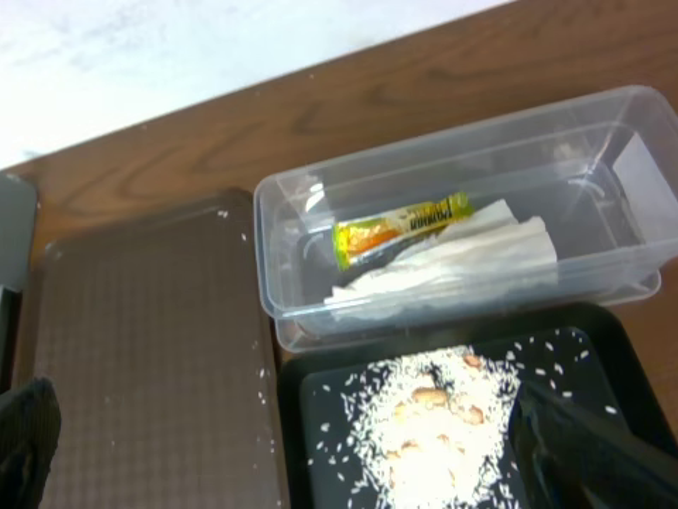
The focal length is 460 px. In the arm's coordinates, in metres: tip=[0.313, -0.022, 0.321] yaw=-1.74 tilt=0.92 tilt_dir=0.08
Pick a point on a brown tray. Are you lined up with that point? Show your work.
Brown tray: at (149, 327)
Going straight down, the gripper lands at: (400, 463)
Gap right in the image ≈ -0.249 m
Gap up in the image ≈ 0.134 m
Image right, in the arm's axes = (cos(yaw), sin(yaw)) = (cos(-1.74), sin(-1.74)) = (-0.168, -0.986)
Image up, in the arm's axes = (-sin(yaw), cos(yaw)) = (0.986, -0.168)
Move = gap right × image right + gap up × image up = -0.249 × (-0.168, -0.986) + 0.134 × (0.986, -0.168) = (0.174, 0.223) m
New position = tip + move = (0.313, -0.022) + (0.174, 0.223) = (0.487, 0.201) m
Length of the move = √(0.174² + 0.223²) = 0.283 m
Lined up (within 0.02 m)? 0.283 ≥ 0.02, so no
